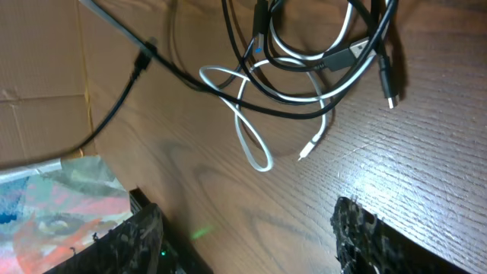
**Measure the gap from the fingertips to the small plug seen at [384, 62]. (Unit: centimetres) Digits only.**
13.4

